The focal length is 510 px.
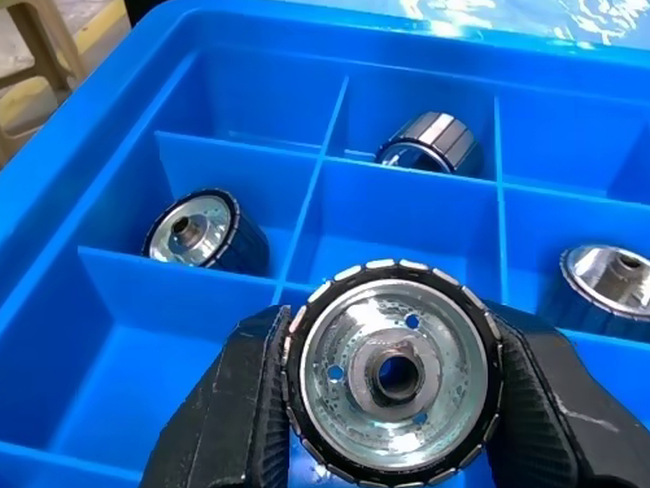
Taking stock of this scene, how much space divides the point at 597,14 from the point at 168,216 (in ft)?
0.981

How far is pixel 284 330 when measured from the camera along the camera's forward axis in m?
0.086

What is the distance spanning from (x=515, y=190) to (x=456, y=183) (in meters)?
0.017

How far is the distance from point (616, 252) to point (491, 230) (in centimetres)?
3.7

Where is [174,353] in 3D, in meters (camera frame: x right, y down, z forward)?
(-0.043, 0.031, 0.143)

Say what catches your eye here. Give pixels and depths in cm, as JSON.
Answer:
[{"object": "metal roller", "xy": [387, 375], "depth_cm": 8.2}]

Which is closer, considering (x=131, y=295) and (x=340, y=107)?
(x=131, y=295)

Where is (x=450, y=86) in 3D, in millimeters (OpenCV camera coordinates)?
(43, -54, 177)

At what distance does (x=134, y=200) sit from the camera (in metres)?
0.151

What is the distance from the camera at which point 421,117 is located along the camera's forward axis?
178mm

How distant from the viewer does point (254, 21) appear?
0.573 feet

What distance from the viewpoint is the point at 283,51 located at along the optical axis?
0.180 meters

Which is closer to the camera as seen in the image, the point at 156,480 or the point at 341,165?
the point at 156,480

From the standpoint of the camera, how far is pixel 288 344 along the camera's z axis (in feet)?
0.273

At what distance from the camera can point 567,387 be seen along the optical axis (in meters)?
0.066

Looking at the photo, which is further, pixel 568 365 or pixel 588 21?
pixel 588 21

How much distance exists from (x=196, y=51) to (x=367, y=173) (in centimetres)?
7.9

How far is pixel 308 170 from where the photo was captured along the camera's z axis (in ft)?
0.516
